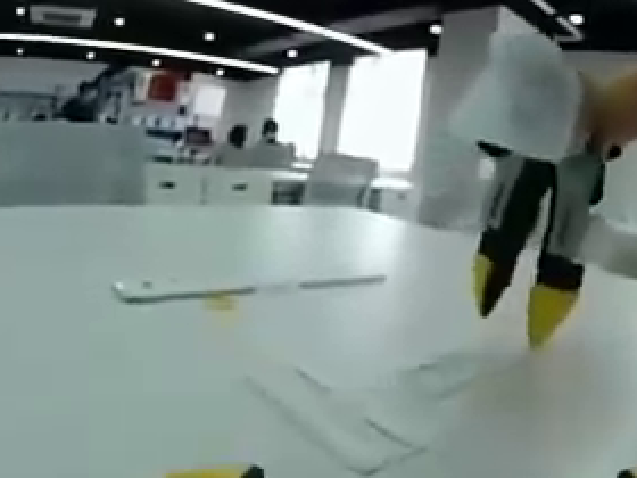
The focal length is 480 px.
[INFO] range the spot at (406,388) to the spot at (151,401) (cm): 16
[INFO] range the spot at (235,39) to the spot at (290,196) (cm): 389
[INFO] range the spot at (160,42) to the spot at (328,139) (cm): 269
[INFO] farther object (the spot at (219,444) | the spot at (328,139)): spot at (328,139)
